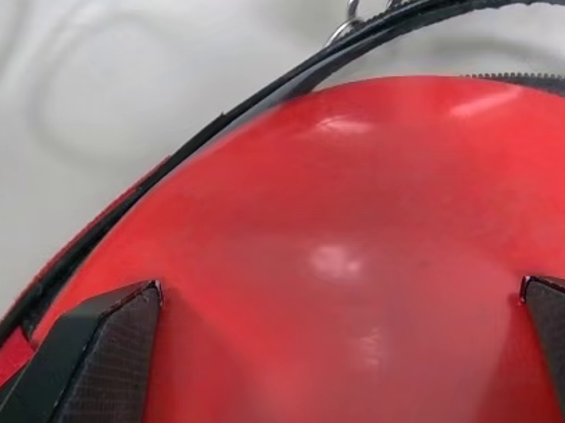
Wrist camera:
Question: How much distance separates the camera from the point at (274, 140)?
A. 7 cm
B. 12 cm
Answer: B

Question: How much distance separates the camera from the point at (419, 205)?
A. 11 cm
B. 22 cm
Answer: A

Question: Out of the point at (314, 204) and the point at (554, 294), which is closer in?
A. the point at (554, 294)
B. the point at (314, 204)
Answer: A

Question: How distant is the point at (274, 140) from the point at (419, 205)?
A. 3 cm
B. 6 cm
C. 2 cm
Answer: A

